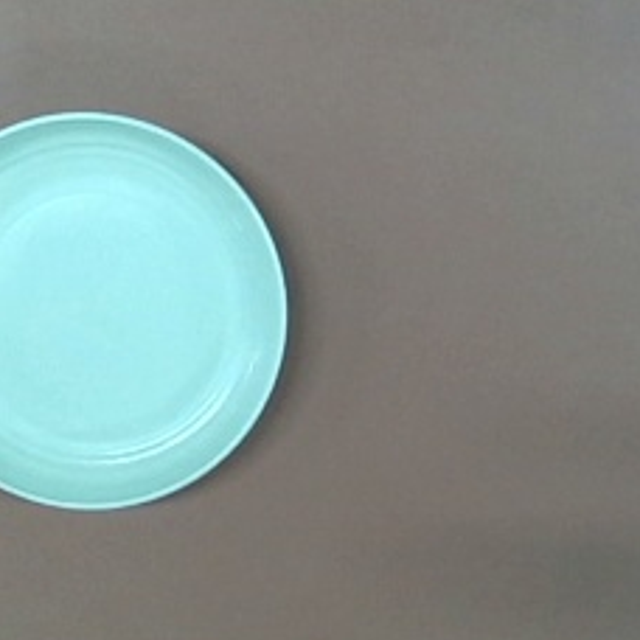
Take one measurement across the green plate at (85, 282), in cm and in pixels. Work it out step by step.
Real size: about 19.8 cm
Opposite edges: (87, 113), (87, 506)
Size in the image = 506 - 113 = 393 px
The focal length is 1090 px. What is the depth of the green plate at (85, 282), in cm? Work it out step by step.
Depth = focal length * real size / size in the image = 1090 * 19.8 / 393 = 54.9 cm
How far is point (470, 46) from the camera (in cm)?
53.7
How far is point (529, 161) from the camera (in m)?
0.544
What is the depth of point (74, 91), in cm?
54.7
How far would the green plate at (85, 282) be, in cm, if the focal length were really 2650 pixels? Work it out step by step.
Depth = focal length * real size / size in the image = 2650 * 19.8 / 393 = 133.5 cm
